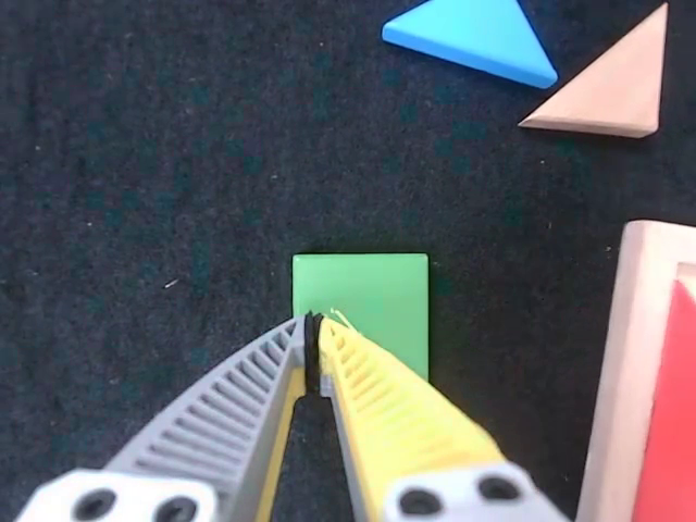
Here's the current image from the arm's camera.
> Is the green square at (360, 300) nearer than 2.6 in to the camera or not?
no
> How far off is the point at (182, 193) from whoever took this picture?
Somewhere near 5.2 in.
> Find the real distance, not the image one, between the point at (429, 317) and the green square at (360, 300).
My estimate is 0.8 in.
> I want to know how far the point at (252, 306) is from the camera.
5.2 in from the camera.
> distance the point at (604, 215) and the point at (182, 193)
Roughly 4.5 in.
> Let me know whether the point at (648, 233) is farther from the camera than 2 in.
yes
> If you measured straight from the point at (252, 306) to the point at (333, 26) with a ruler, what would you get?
About 3.1 in.
